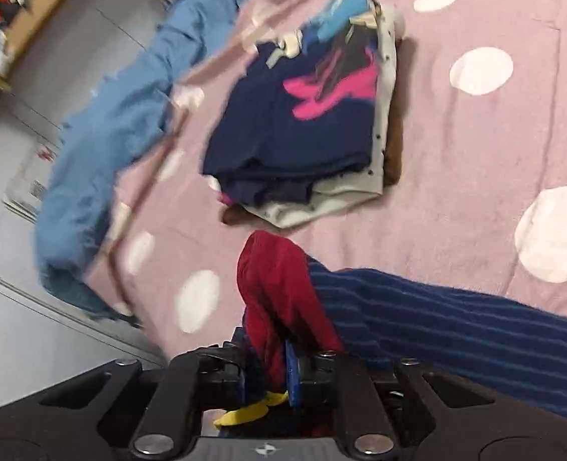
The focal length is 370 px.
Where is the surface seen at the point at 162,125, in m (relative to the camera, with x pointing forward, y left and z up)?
(0.614, 0.207, 0.184)

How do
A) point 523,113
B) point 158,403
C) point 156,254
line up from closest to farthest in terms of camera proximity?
point 158,403, point 523,113, point 156,254

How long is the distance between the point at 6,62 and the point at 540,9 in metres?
1.684

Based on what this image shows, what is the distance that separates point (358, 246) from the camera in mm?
278

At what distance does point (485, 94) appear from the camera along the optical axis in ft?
0.869

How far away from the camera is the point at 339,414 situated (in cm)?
6.7

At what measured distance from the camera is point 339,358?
95 mm

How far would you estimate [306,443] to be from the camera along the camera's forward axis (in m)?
0.057

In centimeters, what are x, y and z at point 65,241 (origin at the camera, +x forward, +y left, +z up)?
(54.4, 35.5, -1.5)

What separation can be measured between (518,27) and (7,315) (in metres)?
1.040

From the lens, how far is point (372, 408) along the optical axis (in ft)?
0.223

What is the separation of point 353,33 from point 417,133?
12.2cm

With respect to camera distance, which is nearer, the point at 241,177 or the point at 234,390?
the point at 234,390

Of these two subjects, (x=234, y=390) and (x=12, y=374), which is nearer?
(x=234, y=390)

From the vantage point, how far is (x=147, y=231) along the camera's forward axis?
501mm

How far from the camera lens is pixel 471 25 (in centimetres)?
31.5

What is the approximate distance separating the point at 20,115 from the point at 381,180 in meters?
1.789

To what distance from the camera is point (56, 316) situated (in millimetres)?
819

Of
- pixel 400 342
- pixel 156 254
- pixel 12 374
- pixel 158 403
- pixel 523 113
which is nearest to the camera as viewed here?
pixel 158 403

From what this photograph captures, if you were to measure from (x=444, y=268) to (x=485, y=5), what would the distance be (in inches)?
12.26

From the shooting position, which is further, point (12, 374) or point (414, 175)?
point (12, 374)

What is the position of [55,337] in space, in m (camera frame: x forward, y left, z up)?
(0.770, 0.553, -0.258)

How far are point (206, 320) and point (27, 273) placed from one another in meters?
0.797
